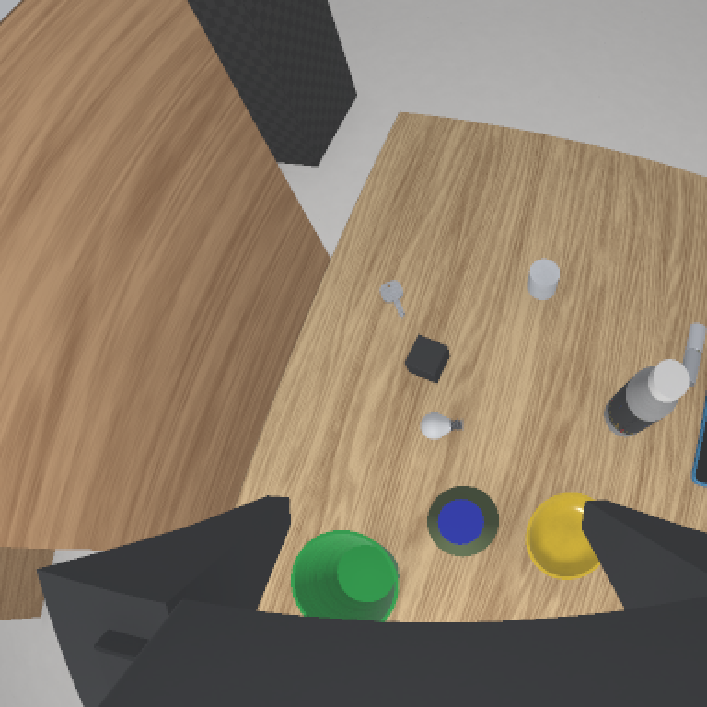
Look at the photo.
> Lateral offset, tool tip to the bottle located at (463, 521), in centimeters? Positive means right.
+2.5
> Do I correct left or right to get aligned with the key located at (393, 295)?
left
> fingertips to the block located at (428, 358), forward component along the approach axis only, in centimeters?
31.9
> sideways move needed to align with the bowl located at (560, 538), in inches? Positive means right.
+5.1
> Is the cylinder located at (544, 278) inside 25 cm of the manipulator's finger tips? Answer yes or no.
no
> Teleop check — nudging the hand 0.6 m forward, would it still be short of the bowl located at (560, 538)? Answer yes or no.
no
